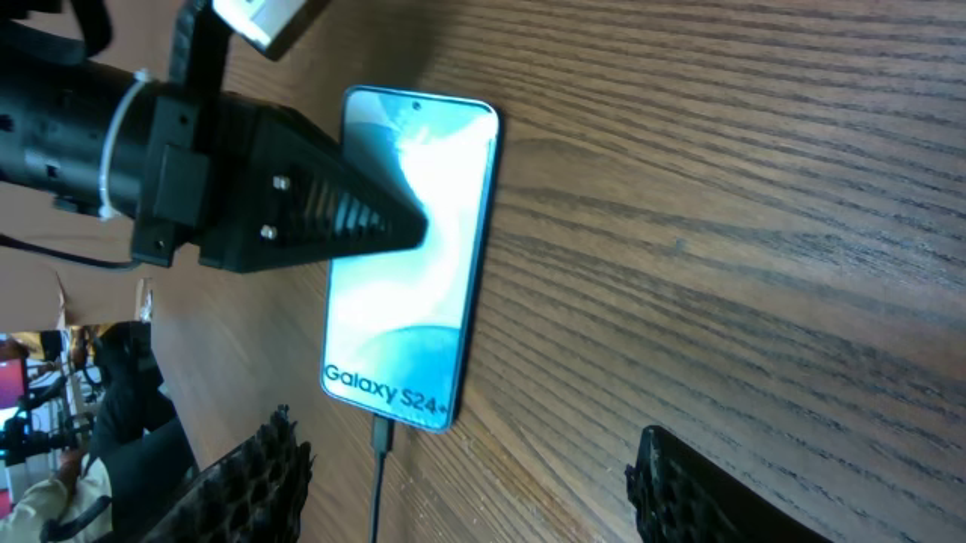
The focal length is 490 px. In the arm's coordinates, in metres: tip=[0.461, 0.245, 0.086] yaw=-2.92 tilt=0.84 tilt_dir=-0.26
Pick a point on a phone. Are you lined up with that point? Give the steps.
Phone: pixel (420, 138)
Where the gripper would land if lowered vertically: (678, 362)
Offset right in the image ~ -0.117 m
Offset up in the image ~ 0.085 m
Image right, in the arm's axes = (cos(yaw), sin(yaw)) = (cos(-2.92), sin(-2.92)) = (-0.976, -0.220)
Image up, in the arm's axes = (-sin(yaw), cos(yaw)) = (0.220, -0.976)
Move = offset right * image right + offset up * image up = -0.117 * (-0.976, -0.220) + 0.085 * (0.220, -0.976) = (0.133, -0.057) m
New position = tip + move = (0.461, 0.245) + (0.133, -0.057) = (0.594, 0.188) m
Length of the move = sqrt(0.133**2 + (-0.057)**2) = 0.145 m
Lined up (within 0.02 m)? 0.145 >= 0.02, so no
